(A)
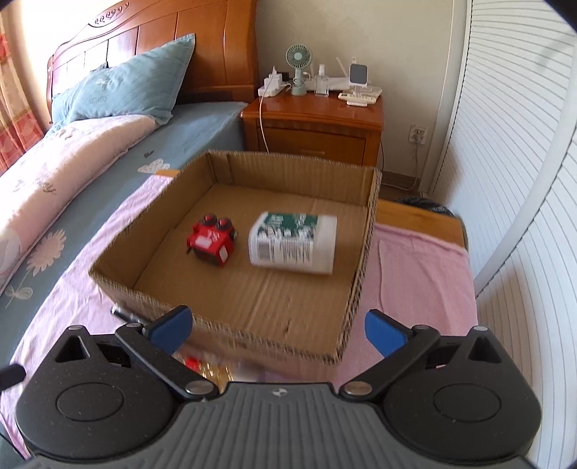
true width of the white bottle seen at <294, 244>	8.3 cm.
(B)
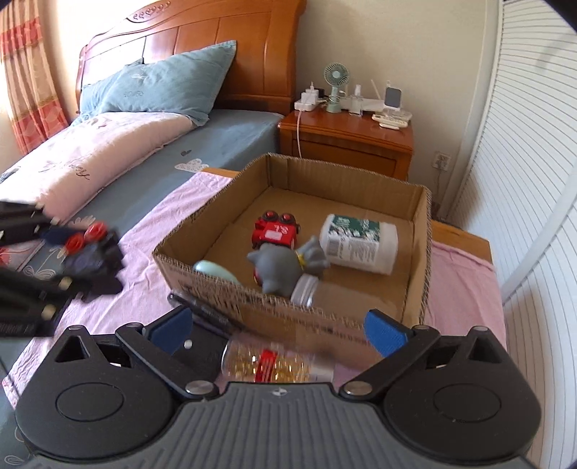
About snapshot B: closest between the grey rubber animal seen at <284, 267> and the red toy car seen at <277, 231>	The grey rubber animal.
